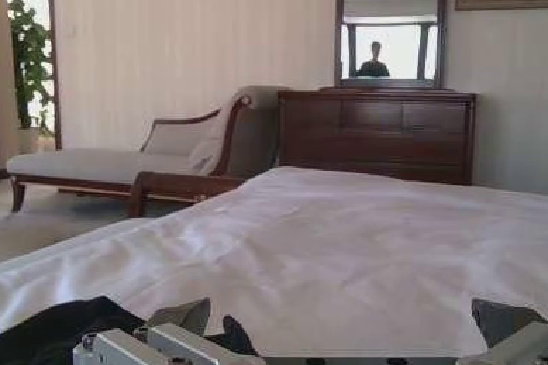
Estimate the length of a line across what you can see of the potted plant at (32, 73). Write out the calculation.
Real span ≈ 117.5 cm
Edge pixels: (27, 8), (38, 138)
Apparent span = √((38 - 27)² + (138 - 8)²) = 130 px
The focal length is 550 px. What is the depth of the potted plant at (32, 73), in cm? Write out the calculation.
Depth = focal length × real span / apparent span = 550 × 117.5 / 130 = 497.1 cm
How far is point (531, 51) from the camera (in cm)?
332.7
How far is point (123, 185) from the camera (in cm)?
345.7
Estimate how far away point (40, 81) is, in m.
4.725
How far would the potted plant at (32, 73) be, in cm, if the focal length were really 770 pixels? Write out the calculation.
Depth = focal length × real span / apparent span = 770 × 117.5 / 130 = 696.0 cm
